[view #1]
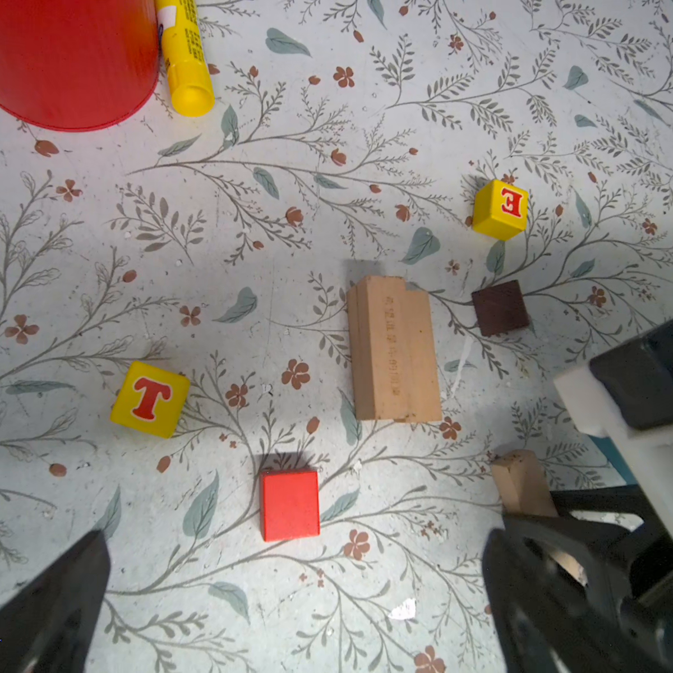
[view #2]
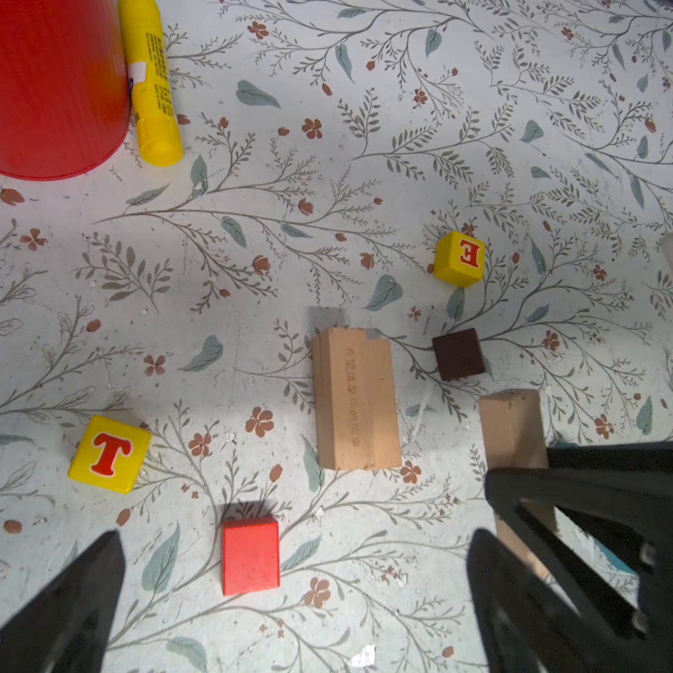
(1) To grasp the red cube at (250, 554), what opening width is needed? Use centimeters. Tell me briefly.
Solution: Looks like 3.0 cm.
